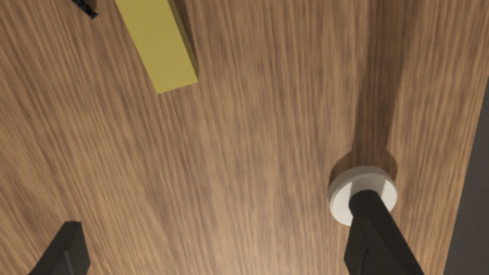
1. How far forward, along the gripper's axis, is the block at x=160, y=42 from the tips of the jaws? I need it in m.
Around 0.238 m.
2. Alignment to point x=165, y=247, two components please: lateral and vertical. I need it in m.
Left by 0.087 m, then down by 0.285 m.
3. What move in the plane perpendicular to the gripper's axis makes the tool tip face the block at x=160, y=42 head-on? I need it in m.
Left by 0.055 m, then up by 0.020 m.
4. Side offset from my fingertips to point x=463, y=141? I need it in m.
Right by 0.305 m.
